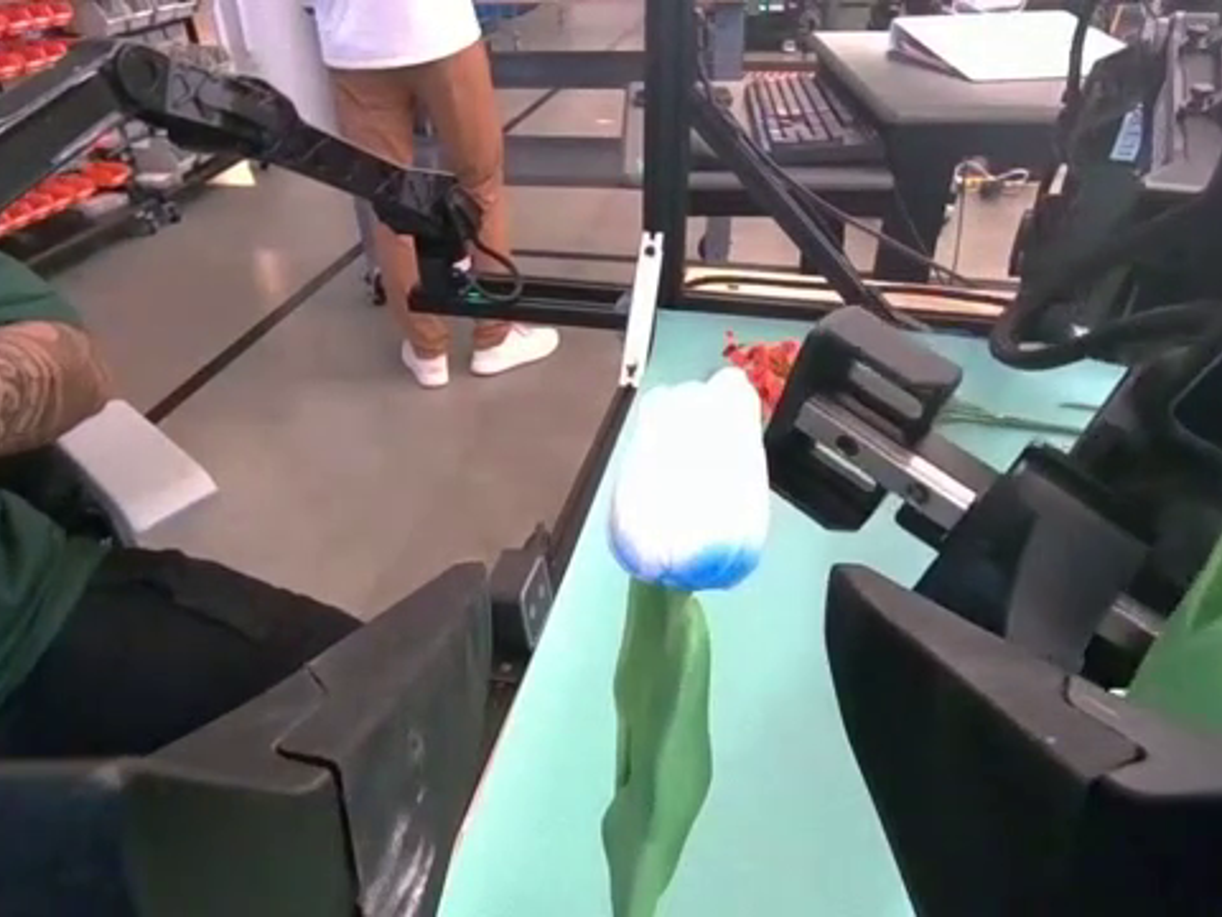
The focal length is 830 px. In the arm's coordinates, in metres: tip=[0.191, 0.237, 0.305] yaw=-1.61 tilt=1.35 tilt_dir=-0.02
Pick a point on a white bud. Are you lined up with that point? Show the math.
White bud: at (686, 485)
Going straight down, the gripper lands: below the image
Error right in the image ≈ 0.006 m
Error up in the image ≈ 0.031 m
Image right, in the arm's axes = (cos(yaw), sin(yaw)) = (cos(-1.61), sin(-1.61)) = (-0.039, -0.999)
Image up, in the arm's axes = (-sin(yaw), cos(yaw)) = (0.999, -0.039)
Move = error right × image right + error up × image up = 0.006 × (-0.039, -0.999) + 0.031 × (0.999, -0.039) = (0.031, -0.007) m
Target = tip + move = (0.191, 0.237) + (0.031, -0.007) = (0.222, 0.230) m
Distance to move = √(0.031² + (-0.007)²) = 0.032 m
Lined up (within 0.02 m)? 0.032 ≥ 0.02, so no
